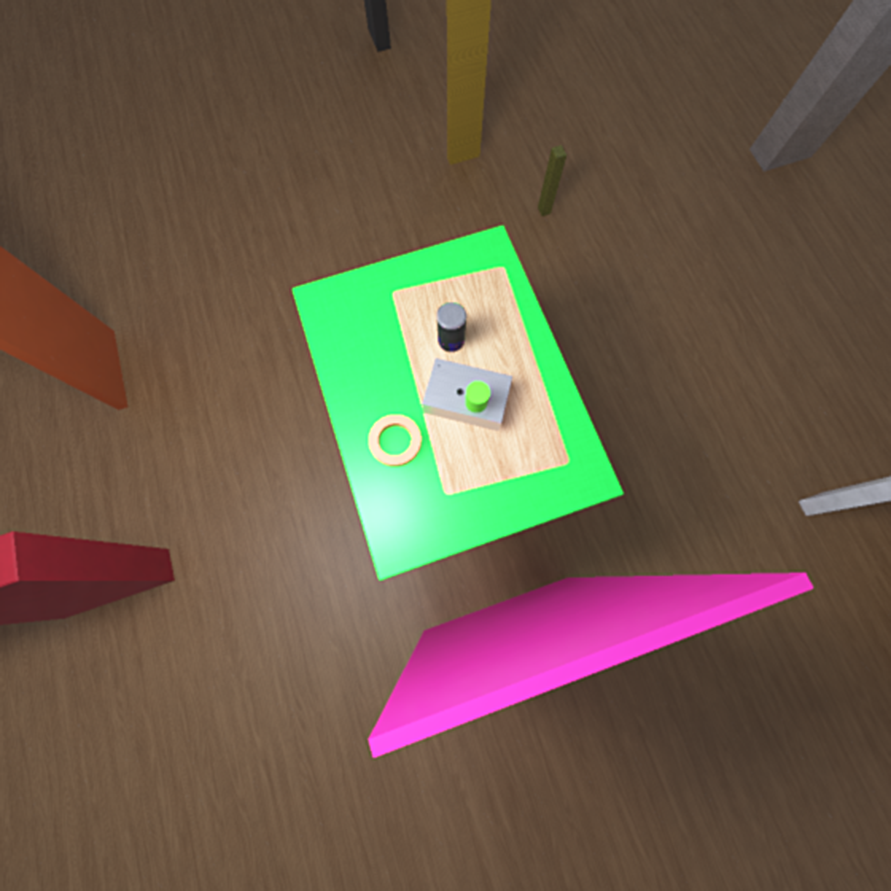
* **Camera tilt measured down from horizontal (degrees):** 75 deg
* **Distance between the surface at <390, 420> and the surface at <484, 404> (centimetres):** 22 cm
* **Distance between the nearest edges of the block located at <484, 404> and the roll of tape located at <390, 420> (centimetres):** 4 cm
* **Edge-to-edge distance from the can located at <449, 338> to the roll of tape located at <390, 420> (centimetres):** 19 cm
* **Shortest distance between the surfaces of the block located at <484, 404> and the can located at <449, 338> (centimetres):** 5 cm
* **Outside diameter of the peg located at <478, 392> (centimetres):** 5 cm
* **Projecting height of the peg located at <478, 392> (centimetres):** 6 cm
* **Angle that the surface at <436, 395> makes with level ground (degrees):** 0 deg
